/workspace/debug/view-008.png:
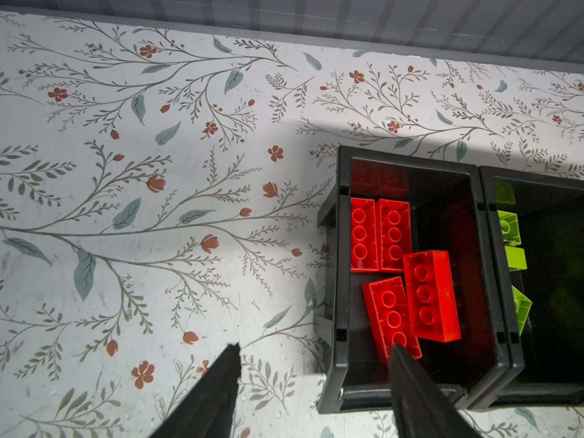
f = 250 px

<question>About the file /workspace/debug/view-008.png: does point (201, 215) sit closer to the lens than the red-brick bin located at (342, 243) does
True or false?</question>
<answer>false</answer>
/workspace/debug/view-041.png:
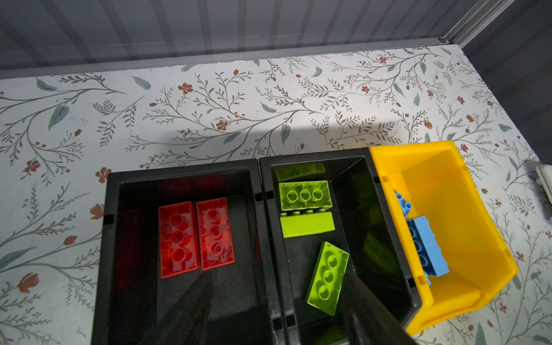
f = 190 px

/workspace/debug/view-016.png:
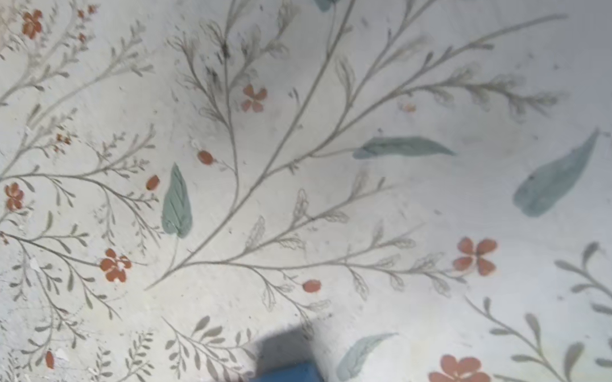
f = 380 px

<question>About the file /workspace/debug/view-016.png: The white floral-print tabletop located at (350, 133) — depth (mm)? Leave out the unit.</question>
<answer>161</answer>
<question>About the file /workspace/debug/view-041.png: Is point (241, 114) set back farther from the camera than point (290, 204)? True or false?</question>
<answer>true</answer>
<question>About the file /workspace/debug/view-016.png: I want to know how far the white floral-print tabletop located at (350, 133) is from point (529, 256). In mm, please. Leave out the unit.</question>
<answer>76</answer>
